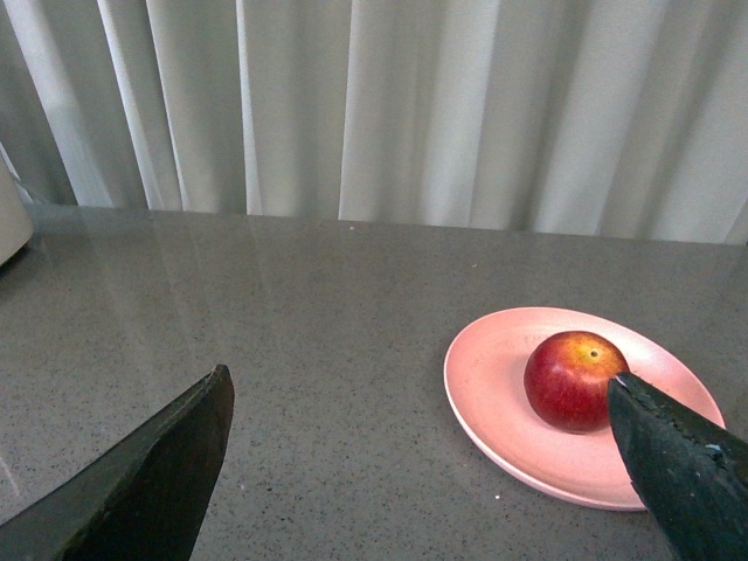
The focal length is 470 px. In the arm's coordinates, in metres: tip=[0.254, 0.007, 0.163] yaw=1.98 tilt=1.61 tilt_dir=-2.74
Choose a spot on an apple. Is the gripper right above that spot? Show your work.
Apple: pixel (569, 368)
Where the gripper would land: below the picture
Gap right in the picture ≈ 0.146 m
Gap up in the picture ≈ 0.204 m
Picture right, in the arm's axes = (cos(yaw), sin(yaw)) = (cos(1.98), sin(1.98)) = (-0.398, 0.917)
Picture up, in the arm's axes = (-sin(yaw), cos(yaw)) = (-0.917, -0.398)
Move = gap right × picture right + gap up × picture up = 0.146 × (-0.398, 0.917) + 0.204 × (-0.917, -0.398) = (-0.245, 0.053) m
Target = tip + move = (0.254, 0.007) + (-0.245, 0.053) = (0.009, 0.060) m
Distance to move = √((-0.245)² + 0.053²) = 0.251 m
Lined up (within 0.02 m)? 0.251 ≥ 0.02, so no
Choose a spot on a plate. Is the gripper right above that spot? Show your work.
Plate: pixel (497, 421)
Where the gripper would land: below the picture
Gap right in the picture ≈ 0.103 m
Gap up in the picture ≈ 0.216 m
Picture right, in the arm's axes = (cos(yaw), sin(yaw)) = (cos(1.98), sin(1.98)) = (-0.398, 0.917)
Picture up, in the arm's axes = (-sin(yaw), cos(yaw)) = (-0.917, -0.398)
Move = gap right × picture right + gap up × picture up = 0.103 × (-0.398, 0.917) + 0.216 × (-0.917, -0.398) = (-0.239, 0.008) m
Target = tip + move = (0.254, 0.007) + (-0.239, 0.008) = (0.015, 0.015) m
Distance to move = √((-0.239)² + 0.008²) = 0.239 m
Lined up (within 0.02 m)? 0.239 ≥ 0.02, so no
